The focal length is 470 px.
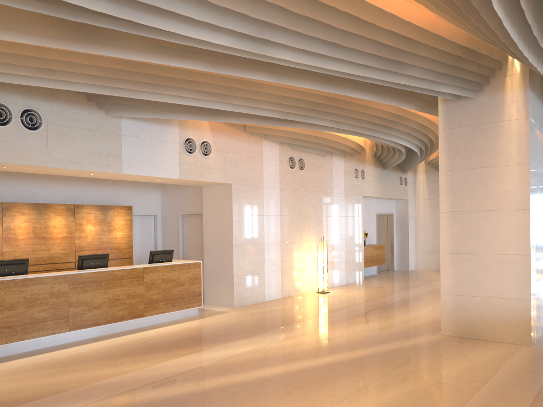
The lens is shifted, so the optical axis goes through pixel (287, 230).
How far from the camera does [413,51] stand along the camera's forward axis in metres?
5.62

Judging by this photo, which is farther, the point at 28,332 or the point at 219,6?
the point at 28,332

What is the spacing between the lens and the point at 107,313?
24.7 feet

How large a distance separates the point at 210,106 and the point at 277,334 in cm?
366

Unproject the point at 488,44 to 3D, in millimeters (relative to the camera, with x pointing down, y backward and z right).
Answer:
(-2313, -5832, 2491)

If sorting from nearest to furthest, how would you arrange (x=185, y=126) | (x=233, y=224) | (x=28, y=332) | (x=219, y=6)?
1. (x=219, y=6)
2. (x=28, y=332)
3. (x=185, y=126)
4. (x=233, y=224)

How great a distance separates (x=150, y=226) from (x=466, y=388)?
336 inches

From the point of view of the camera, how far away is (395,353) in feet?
20.3

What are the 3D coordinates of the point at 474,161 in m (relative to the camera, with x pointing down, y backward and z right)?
(-1.00, -6.85, 2.73)

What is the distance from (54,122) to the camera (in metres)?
6.85

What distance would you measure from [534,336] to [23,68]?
7.59 meters

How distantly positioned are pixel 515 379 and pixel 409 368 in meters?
1.12

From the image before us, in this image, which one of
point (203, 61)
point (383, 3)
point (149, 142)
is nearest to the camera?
point (383, 3)

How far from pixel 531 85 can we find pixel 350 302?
5570 mm

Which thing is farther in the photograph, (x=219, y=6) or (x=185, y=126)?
(x=185, y=126)

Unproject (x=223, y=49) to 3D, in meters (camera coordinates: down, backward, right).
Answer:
(-1.88, -4.85, -0.66)

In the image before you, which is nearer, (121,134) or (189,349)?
(189,349)

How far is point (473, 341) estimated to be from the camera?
22.1 feet

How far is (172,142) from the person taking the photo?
8.57 m

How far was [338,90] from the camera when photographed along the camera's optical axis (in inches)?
254

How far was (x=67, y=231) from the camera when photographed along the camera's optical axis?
9.27 metres

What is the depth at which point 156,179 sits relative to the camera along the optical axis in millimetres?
8704

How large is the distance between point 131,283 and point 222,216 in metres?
2.73
